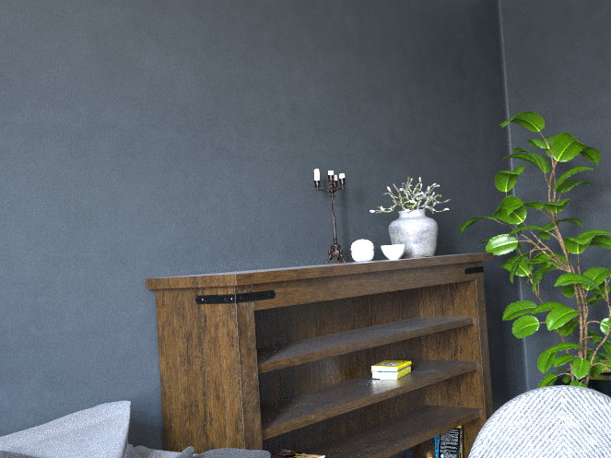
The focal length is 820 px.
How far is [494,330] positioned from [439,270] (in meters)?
1.53

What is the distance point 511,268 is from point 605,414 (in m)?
2.57

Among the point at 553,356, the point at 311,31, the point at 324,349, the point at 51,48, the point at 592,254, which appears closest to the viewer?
the point at 51,48

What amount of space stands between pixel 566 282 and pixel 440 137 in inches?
49.3

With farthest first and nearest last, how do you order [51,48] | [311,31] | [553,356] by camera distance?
[553,356] > [311,31] > [51,48]

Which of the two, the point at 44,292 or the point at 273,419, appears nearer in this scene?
the point at 44,292

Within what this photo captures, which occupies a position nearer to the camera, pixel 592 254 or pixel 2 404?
pixel 2 404

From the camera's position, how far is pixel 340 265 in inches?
125

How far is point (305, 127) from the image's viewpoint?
3819mm

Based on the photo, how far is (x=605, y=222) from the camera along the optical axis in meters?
5.15

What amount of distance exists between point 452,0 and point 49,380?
352 centimetres

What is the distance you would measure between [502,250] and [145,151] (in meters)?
2.21

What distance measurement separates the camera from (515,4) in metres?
5.51

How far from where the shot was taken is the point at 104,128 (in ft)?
9.59

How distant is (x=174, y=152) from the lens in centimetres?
317

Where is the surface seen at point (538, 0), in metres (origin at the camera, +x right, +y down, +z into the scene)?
(1.56, -1.53, 5.41)

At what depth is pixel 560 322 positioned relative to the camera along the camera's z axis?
400 cm

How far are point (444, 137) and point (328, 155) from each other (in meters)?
1.18

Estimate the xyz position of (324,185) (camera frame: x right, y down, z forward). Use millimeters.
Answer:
(93, -207, 3901)

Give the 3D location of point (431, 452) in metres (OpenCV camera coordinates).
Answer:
(0.68, 1.20, 4.37)

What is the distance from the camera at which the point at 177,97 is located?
3.20m

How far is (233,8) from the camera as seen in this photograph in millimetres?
3493

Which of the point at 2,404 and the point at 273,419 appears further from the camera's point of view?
the point at 273,419
